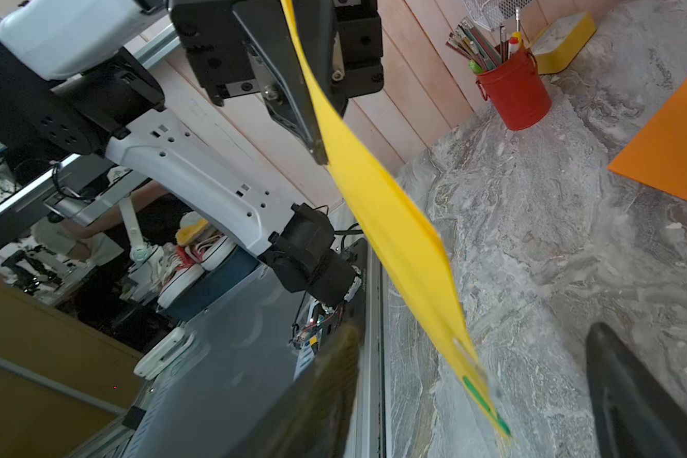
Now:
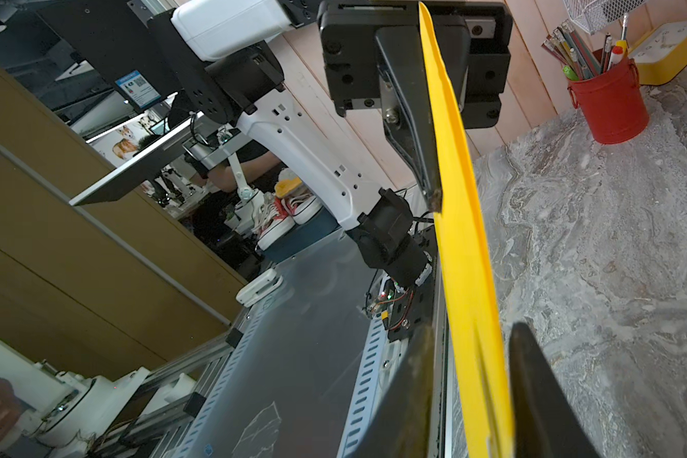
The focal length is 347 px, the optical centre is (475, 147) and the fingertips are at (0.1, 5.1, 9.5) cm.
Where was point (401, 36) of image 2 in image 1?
[261, 8]
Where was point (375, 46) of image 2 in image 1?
[233, 20]
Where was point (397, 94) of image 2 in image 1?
[267, 64]
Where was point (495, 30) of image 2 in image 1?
out of view
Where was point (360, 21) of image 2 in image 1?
out of view
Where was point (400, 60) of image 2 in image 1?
[263, 31]
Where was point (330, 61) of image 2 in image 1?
[190, 45]
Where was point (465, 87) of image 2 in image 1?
[339, 51]
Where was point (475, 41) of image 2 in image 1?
[343, 8]
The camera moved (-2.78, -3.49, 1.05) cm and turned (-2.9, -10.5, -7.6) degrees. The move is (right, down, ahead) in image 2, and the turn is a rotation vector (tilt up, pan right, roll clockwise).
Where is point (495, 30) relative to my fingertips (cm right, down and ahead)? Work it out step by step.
In image 1: out of view, so can't triangulate
Estimated depth ≈ 16.4 cm
Right of the camera ≈ 1.0 cm
Down from the camera ≈ -5.2 cm
From the fingertips = (right, down, depth) − fingertips = (1.0, -5.2, 16.4) − (0.1, 5.1, 9.5) = (0.9, -10.3, 6.9) cm
Would the fingertips close on that exact spot? no
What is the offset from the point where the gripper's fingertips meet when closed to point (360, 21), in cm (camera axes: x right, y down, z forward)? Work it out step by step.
In image 1: out of view, so can't triangulate
Estimated depth ≈ 15.4 cm
Right of the camera ≈ -5.1 cm
Down from the camera ≈ -5.2 cm
From the fingertips = (right, down, depth) − fingertips = (-5.1, -5.2, 15.4) − (0.1, 5.1, 9.5) = (-5.2, -10.3, 5.9) cm
Would the fingertips close on that exact spot? no
